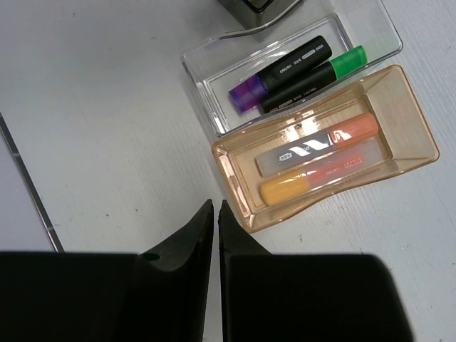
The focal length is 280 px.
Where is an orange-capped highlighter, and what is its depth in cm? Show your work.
Pixel: (355, 130)
Opposite edges: (258, 168), (376, 121)
Size in the image = √((376 − 258)² + (168 − 121)²) = 127 px
True size ≈ 11.7 cm
Depth = focal length × true size / size in the image = 280 × 11.7 / 127 = 25.8 cm
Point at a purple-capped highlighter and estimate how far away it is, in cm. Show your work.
Pixel: (306, 57)
Opposite edges: (234, 103), (327, 43)
Size in the image = √((327 − 234)² + (103 − 43)²) = 111 px
True size ≈ 10.4 cm
Depth = focal length × true size / size in the image = 280 × 10.4 / 111 = 26.2 cm
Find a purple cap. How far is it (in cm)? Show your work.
Pixel: (251, 92)
Opposite edges: (234, 103), (263, 84)
Size in the image = √((263 − 234)² + (103 − 84)²) = 35 px
True size ≈ 3.3 cm
Depth = focal length × true size / size in the image = 280 × 3.3 / 35 = 26.4 cm
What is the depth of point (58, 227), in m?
0.318
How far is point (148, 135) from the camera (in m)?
0.303
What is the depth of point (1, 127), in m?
0.325
